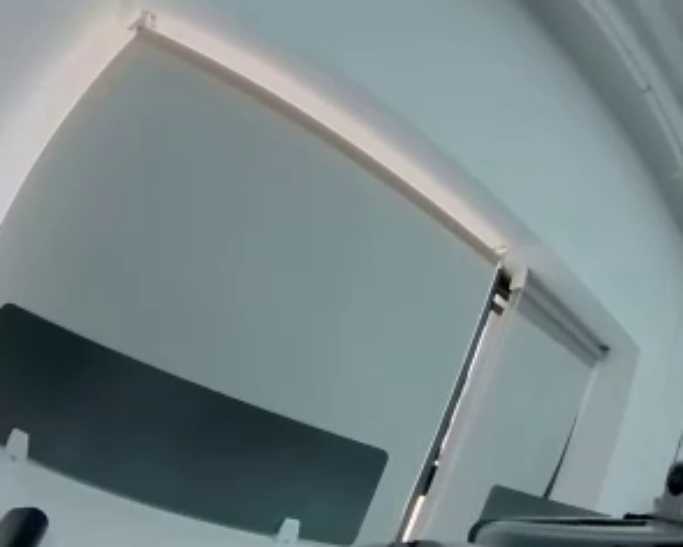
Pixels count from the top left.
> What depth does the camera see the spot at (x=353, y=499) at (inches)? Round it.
25
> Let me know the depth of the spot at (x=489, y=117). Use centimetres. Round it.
106
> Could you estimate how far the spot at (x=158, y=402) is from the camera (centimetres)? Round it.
57
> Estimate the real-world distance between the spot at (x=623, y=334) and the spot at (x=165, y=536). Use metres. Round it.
1.75
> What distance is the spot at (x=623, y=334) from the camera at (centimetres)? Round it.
123
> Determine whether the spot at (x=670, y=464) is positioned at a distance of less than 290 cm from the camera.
yep
